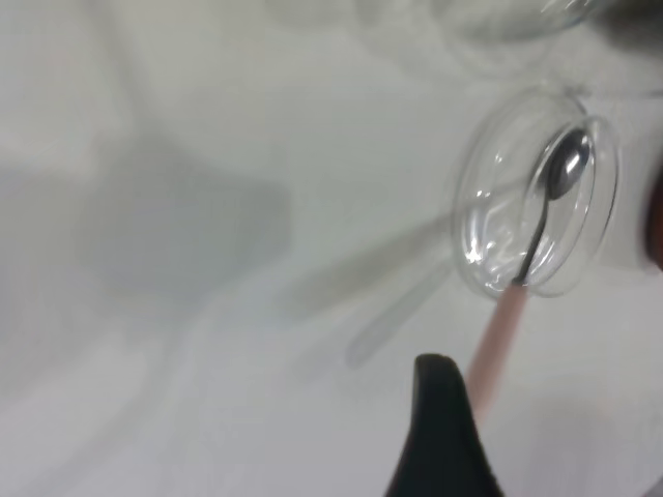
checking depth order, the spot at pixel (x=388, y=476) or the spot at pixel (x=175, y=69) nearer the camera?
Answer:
spot at pixel (x=175, y=69)
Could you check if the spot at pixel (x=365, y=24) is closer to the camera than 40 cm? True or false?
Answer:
true
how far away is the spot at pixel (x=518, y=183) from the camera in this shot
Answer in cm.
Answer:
28.2
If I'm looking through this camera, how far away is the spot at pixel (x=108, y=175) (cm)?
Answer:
16.5
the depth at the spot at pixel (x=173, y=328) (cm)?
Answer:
19.3
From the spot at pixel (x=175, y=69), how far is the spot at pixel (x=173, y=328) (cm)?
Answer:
7.6
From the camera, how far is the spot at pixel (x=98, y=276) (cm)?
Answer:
17.2
